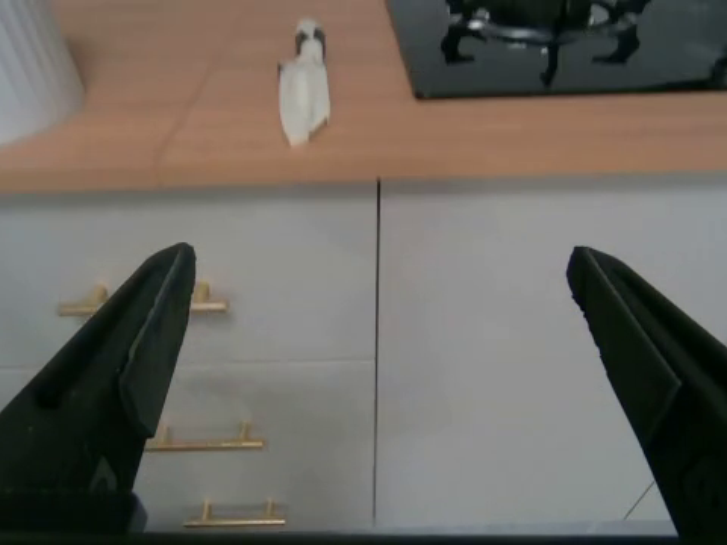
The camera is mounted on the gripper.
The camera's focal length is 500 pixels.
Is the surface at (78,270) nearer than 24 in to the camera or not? Yes
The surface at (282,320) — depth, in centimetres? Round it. I'd say 46 cm.
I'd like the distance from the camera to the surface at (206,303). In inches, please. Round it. Around 17 in.
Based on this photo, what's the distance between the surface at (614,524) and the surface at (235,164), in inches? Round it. I'd say 36 in.
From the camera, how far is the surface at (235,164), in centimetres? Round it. Roughly 34 cm from the viewpoint.
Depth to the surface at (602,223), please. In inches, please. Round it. Looks like 15 in.
